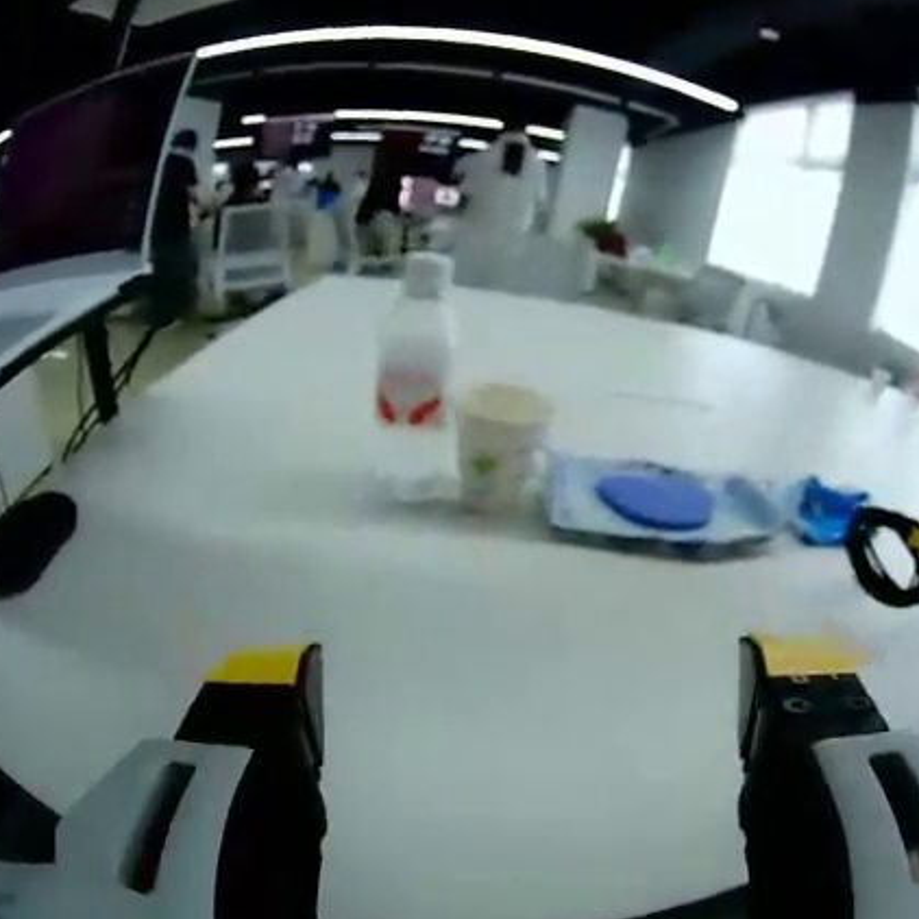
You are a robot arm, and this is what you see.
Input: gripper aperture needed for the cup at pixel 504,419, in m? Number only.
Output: 0.059
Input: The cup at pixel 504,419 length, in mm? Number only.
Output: 96
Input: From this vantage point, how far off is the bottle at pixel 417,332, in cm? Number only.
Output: 28.6
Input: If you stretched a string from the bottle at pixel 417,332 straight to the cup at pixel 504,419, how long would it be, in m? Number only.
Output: 0.091
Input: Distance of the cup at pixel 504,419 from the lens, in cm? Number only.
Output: 33.5
